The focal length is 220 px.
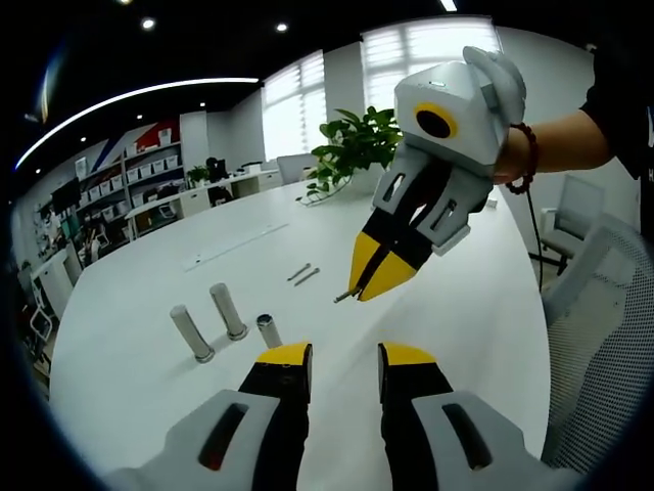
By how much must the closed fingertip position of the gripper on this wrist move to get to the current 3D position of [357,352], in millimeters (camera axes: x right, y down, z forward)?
(12, 40, 75)

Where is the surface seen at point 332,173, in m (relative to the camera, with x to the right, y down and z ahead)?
(-0.030, -0.275, 0.754)

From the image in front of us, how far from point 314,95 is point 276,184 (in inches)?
64.01

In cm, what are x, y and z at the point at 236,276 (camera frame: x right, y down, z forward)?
(-17.4, 4.6, 32.9)

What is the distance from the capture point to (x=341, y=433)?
0.382 ft

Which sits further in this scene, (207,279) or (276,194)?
(276,194)

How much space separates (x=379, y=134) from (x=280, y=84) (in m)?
4.00

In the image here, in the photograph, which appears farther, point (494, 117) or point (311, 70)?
point (311, 70)

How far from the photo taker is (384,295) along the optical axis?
269 mm

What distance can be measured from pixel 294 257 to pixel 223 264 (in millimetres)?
144

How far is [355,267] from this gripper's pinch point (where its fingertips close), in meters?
0.07

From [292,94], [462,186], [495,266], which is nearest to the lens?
[462,186]

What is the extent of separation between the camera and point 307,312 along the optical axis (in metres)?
0.25

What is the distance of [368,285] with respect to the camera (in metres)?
0.16

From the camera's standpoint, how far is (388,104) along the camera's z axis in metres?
2.20

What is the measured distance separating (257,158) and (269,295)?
191.91 inches

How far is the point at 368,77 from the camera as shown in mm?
2172

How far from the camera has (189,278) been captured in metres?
0.33

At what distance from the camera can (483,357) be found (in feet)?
0.52

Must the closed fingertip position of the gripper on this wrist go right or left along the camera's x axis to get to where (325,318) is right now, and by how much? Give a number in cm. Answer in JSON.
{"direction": "left", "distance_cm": 2.1}

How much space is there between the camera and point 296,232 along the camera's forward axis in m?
0.50

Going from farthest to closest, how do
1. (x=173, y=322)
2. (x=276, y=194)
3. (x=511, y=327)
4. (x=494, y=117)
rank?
1. (x=276, y=194)
2. (x=173, y=322)
3. (x=511, y=327)
4. (x=494, y=117)

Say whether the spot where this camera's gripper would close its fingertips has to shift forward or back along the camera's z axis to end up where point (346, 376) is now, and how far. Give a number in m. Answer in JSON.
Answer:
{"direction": "forward", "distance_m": 0.050}

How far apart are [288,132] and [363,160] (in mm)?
3486

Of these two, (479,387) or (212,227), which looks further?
(212,227)

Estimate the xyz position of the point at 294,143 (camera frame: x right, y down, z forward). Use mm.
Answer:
(-828, -1889, 3498)

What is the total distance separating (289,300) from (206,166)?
386.2 centimetres
